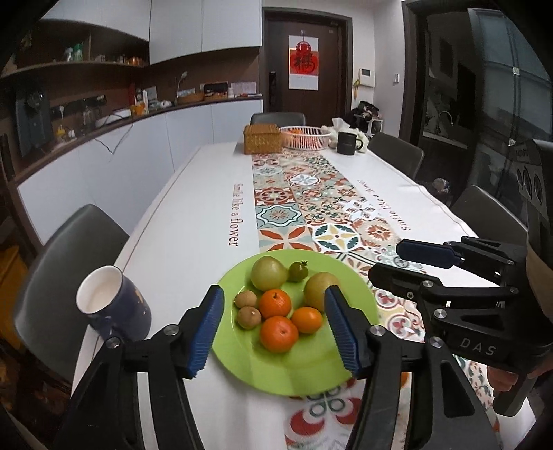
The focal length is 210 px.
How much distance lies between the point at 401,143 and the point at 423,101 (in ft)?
4.069

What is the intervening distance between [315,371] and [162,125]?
1.955m

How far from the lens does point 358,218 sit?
44.8 centimetres

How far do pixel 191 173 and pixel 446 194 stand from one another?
2409 mm

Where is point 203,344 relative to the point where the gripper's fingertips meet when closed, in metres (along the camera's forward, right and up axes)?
(-0.046, -0.032, -0.015)

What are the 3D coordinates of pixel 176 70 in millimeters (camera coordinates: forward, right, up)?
(1464, -971, 1628)

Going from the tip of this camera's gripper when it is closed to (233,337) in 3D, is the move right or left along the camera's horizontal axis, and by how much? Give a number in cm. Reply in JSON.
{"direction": "left", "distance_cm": 4.7}

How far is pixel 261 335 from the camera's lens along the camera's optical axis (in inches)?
8.35

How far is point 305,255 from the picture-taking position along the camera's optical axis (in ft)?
1.082

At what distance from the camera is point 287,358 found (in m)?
0.213

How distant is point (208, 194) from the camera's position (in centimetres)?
55.4

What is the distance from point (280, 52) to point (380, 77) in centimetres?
109.9

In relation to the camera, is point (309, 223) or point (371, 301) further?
point (309, 223)

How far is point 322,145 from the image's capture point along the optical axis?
0.900 meters

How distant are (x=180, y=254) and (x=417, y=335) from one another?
0.408 meters

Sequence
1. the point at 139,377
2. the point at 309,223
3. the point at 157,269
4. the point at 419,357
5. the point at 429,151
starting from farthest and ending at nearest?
the point at 429,151 → the point at 309,223 → the point at 157,269 → the point at 139,377 → the point at 419,357

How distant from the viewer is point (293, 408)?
0.168 m

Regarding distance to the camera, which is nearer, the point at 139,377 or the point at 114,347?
the point at 114,347

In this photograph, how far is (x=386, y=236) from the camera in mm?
396

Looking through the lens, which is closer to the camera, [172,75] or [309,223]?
[309,223]

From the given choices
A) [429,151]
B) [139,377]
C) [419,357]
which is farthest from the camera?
[429,151]

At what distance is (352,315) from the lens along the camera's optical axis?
9.2 centimetres

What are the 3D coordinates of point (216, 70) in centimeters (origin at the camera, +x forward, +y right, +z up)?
(154.9, -56.3, 160.4)

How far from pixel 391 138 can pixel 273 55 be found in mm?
1770

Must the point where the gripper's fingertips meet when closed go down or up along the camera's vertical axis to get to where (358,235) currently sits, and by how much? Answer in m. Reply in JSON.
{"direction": "up", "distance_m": 0.035}

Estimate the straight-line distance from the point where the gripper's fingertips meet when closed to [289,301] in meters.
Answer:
0.127

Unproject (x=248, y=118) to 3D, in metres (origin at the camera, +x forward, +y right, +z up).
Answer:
(1.686, -0.227, 1.045)
